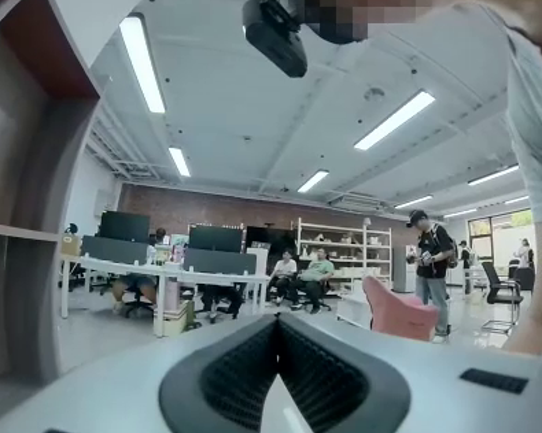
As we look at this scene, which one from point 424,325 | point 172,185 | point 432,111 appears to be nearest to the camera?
point 424,325

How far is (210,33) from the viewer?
4.874 feet

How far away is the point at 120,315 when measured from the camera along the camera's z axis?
2.308 metres

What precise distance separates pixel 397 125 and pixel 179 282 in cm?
307.1

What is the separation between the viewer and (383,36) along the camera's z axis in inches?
52.53

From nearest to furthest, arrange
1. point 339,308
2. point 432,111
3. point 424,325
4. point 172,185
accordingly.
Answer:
point 424,325 < point 432,111 < point 339,308 < point 172,185

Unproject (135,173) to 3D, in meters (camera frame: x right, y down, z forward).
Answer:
(-3.266, -1.039, 4.428)

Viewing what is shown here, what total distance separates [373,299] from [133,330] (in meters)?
2.619

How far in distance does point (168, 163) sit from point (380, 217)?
5.447m

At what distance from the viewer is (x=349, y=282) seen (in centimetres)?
480.4

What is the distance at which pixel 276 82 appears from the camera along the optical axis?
2.105 m

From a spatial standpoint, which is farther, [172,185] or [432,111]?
[172,185]

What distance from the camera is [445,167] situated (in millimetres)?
3401

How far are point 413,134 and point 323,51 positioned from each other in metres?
2.034

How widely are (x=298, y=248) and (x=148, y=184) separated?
3972 mm

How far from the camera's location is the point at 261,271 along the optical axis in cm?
236.0

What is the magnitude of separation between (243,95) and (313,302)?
3.480m

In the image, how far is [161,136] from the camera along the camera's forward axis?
295.8 centimetres

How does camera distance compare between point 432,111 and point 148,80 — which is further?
point 432,111

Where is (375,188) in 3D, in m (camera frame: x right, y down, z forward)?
(2.625, -0.715, 4.843)

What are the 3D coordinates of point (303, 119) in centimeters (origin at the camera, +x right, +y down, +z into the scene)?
(41.1, -122.4, 244.6)

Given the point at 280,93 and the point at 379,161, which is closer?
the point at 280,93

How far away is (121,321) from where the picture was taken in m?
2.147
